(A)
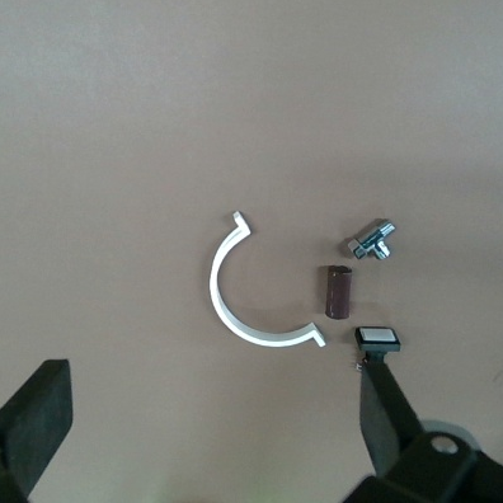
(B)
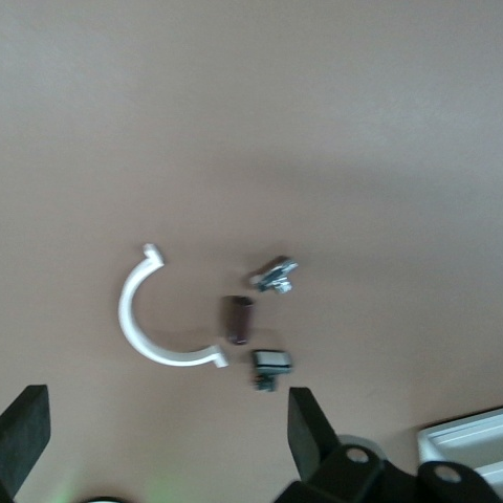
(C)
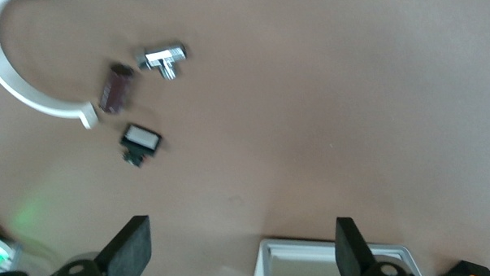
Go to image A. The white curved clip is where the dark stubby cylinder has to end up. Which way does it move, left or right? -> left
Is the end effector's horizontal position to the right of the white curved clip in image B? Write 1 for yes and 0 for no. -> 1
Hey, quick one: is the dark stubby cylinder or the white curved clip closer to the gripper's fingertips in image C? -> the dark stubby cylinder
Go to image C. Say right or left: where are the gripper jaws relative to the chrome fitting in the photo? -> right
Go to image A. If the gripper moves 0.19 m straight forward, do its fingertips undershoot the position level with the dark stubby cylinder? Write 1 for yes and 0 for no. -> 1
